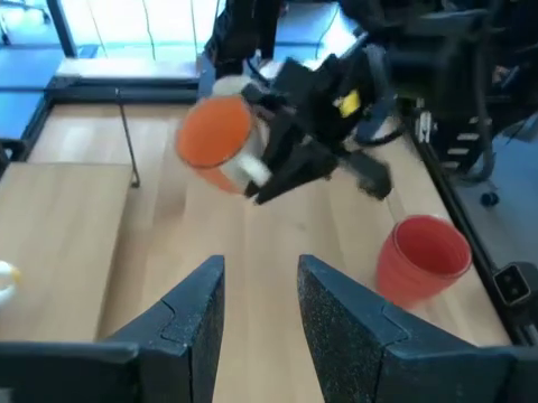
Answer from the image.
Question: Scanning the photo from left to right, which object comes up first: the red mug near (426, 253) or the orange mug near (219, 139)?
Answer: the orange mug

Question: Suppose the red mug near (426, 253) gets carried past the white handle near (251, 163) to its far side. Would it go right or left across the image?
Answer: left

